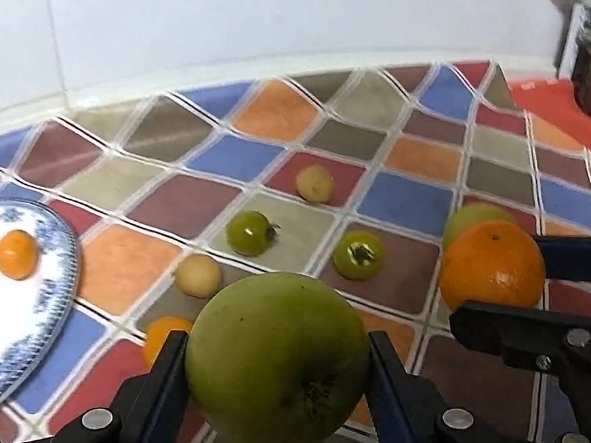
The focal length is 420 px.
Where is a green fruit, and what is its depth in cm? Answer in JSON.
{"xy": [275, 359], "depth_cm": 9.3}
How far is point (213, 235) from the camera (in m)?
0.278
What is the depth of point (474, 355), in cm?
20.4
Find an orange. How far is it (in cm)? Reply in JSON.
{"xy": [493, 264], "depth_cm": 13.0}
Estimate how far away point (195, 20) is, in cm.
35.4
